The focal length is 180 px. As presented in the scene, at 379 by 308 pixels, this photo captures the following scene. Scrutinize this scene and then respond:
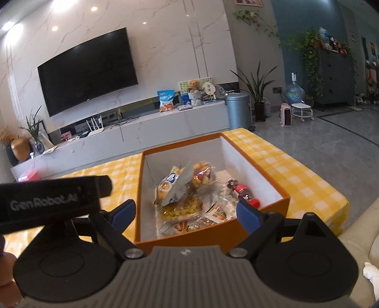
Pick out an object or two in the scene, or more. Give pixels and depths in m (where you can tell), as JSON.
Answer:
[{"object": "white router", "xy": [94, 127], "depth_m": 1.838}, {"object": "large dark flat-screen television", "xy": [87, 70], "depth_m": 1.527}, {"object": "long white marble TV console", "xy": [151, 129], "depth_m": 1.784}, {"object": "blue snack bag", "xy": [166, 101], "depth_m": 1.869}, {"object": "small teddy bear", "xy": [193, 85], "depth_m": 1.799}, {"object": "red cap", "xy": [254, 203]}]

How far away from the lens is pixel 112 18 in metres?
1.38

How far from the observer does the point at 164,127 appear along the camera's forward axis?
1796mm

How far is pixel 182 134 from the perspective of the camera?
185.5 cm

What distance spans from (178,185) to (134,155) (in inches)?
17.05

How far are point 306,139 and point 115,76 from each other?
1983mm

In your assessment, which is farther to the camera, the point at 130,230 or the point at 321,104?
the point at 321,104

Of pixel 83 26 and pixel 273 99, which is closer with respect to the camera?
pixel 83 26

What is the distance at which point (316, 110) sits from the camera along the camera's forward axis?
2020 millimetres

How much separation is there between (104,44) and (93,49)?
14.5 centimetres

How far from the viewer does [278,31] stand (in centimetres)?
166.3

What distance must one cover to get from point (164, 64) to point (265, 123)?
1306mm

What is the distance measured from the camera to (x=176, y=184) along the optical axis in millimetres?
320

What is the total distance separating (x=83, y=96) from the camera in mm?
1638

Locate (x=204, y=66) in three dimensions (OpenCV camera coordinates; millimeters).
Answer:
(185, -1059, 1814)

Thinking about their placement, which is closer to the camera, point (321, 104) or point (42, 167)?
point (42, 167)

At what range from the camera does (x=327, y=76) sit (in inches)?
68.15

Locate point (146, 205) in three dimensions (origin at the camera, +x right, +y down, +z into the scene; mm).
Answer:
(-78, 86, 324)
